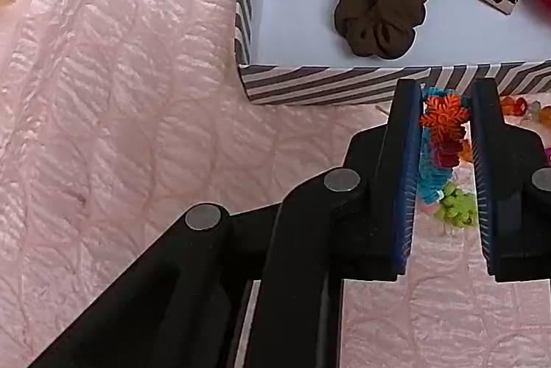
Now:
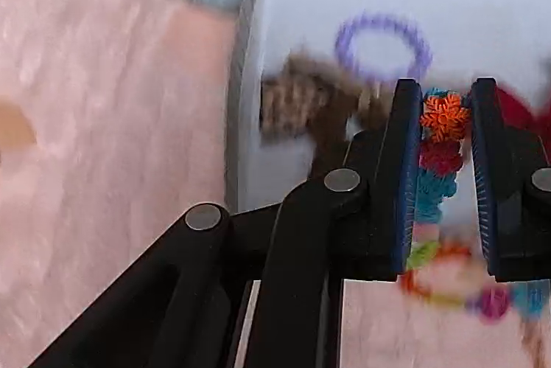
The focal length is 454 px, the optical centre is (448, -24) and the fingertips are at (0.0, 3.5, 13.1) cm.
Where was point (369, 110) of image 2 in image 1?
out of view
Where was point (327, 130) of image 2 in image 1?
out of view
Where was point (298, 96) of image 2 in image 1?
out of view
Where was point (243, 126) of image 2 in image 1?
out of view
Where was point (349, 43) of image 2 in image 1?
out of view
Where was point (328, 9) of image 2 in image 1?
out of view
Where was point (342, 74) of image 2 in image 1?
out of view
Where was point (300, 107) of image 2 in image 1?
out of view
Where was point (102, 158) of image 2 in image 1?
[87, 7]
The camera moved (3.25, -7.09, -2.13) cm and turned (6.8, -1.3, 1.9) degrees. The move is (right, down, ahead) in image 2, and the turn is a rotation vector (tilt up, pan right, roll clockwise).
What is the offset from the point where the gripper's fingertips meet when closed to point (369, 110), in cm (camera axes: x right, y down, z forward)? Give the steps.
In image 1: out of view, so can't triangulate
Depth ≈ 27.0 cm
Right of the camera ≈ -4.9 cm
Down from the camera ≈ 8.4 cm
From the fingertips = (right, down, depth) - fingertips = (-4.9, 8.4, 27.0) - (0.0, 3.5, 13.1) = (-4.9, 4.9, 13.9) cm
Would the fingertips close on that exact spot? no
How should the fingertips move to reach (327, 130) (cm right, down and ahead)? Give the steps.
In image 1: out of view, so can't triangulate
Depth ≈ 25.4 cm
Right of the camera ≈ -7.2 cm
Down from the camera ≈ 9.3 cm
From the fingertips = (right, down, depth) - fingertips = (-7.2, 9.3, 25.4) - (0.0, 3.5, 13.1) = (-7.2, 5.8, 12.3) cm
Would the fingertips close on that exact spot? no
